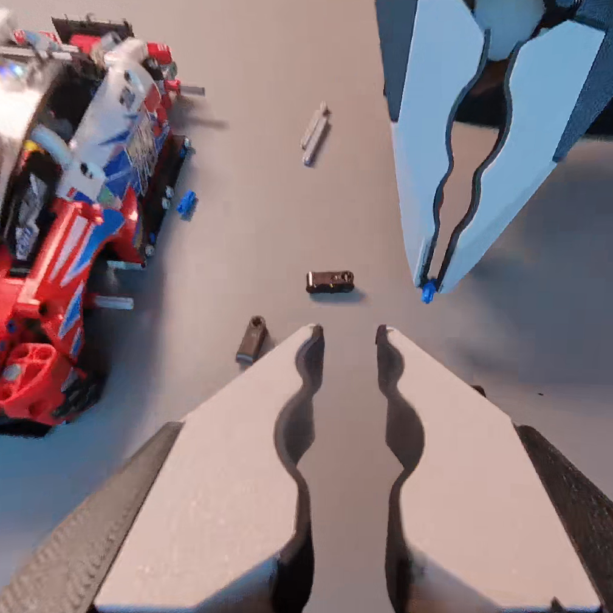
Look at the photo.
[request] Distance of the surface at (35, 588) from the lens?
(1) 0.032 m (2) 0.091 m (3) 0.064 m (4) 0.046 m
[reply] 3
[request] Could you estimate how far the surface at (599, 27) is from the camera?
(1) 0.333 m (2) 1.319 m (3) 0.663 m (4) 0.168 m
[reply] 4
[request] Depth to the surface at (445, 25), please.
(1) 0.178 m (2) 0.084 m
[reply] 1
[request] Identify the one closer to the camera: the surface at (372, 281) or the surface at (124, 10).
(1) the surface at (372, 281) (2) the surface at (124, 10)
[reply] 1
[request] For this image, determine the depth of the surface at (265, 443).
(1) 0.089 m (2) 0.042 m
[reply] 1
[request] Depth estimate for the surface at (326, 158), please.
(1) 0.299 m (2) 0.088 m (3) 0.162 m (4) 0.550 m
[reply] 1
